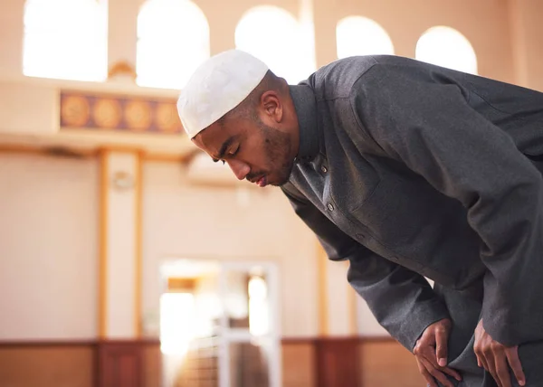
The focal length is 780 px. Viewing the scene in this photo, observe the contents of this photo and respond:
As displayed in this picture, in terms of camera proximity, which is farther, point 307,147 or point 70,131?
point 70,131

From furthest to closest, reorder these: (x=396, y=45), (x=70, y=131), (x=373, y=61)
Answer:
(x=396, y=45), (x=70, y=131), (x=373, y=61)

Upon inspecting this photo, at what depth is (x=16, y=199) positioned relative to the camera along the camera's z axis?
1108cm

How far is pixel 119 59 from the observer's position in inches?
445

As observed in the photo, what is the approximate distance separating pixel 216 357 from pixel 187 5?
6.61 metres

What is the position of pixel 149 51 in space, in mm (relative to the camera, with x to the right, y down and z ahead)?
(-1808, -2117, 11609)

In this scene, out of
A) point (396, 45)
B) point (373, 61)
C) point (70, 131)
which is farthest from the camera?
point (396, 45)

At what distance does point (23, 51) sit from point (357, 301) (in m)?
6.21

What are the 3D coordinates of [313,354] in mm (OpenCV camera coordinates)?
(633, 2432, 11766)

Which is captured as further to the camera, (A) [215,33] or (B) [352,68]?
(A) [215,33]

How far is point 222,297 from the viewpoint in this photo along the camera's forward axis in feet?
38.0

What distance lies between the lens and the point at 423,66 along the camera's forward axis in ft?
4.93

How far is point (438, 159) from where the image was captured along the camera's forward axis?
1.38 metres

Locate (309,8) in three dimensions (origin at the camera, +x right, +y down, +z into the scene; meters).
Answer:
(0.59, -2.89, 12.20)

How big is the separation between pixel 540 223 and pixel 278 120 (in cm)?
54

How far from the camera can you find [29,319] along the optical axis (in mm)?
10766

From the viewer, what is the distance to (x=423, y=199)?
157cm

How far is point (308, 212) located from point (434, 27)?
11.7 m

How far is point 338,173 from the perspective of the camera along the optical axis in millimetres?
1573

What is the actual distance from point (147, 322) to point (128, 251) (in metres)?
1.03

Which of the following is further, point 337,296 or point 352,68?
point 337,296

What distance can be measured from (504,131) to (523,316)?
348 millimetres

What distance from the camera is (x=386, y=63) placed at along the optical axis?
1.48 metres
